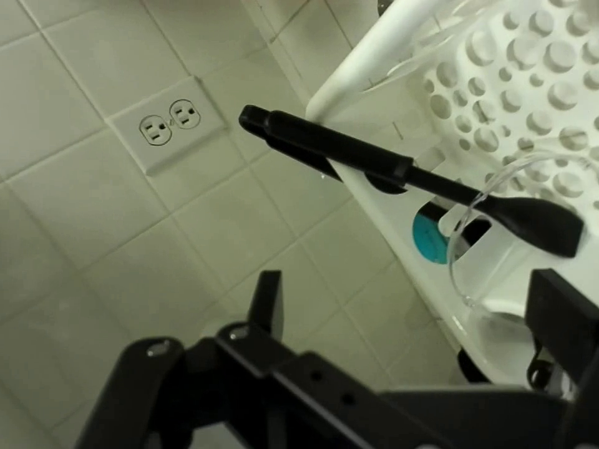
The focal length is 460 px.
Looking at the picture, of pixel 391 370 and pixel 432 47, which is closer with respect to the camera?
pixel 432 47

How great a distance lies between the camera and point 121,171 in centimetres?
50.5

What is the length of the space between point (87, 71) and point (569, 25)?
0.452 metres

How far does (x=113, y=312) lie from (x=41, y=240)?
0.100m

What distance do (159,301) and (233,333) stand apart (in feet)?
1.384

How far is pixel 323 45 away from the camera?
1.675ft

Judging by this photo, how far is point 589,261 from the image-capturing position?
35.9 cm

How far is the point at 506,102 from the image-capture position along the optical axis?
0.351 metres

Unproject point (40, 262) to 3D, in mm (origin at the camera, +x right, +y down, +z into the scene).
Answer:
(-255, 37, 466)

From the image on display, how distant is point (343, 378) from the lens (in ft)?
0.297

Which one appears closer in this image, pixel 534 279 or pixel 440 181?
pixel 534 279

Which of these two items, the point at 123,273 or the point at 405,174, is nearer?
the point at 405,174

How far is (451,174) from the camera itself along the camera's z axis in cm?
43.1

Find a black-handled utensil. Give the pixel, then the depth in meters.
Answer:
[337, 143], 0.383 meters

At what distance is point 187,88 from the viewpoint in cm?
54.2

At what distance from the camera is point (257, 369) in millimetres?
100

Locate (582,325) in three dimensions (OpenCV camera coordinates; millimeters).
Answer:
(79, 28, 123)

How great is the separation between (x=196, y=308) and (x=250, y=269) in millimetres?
78
